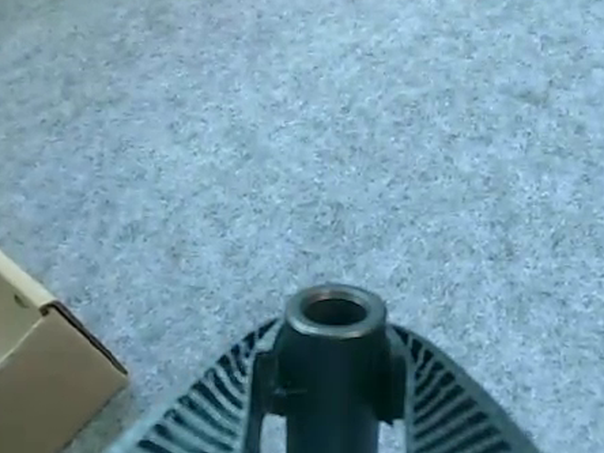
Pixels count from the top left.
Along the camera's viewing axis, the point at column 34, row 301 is 17 centimetres out.
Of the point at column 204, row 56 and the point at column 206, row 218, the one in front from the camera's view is the point at column 206, row 218.
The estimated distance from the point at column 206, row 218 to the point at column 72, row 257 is 5 centimetres.
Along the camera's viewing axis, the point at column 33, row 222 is 26 centimetres out.
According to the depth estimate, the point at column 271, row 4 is 32 centimetres from the camera.
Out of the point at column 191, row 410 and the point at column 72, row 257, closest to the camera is the point at column 191, row 410.
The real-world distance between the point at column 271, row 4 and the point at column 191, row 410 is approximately 26 centimetres.
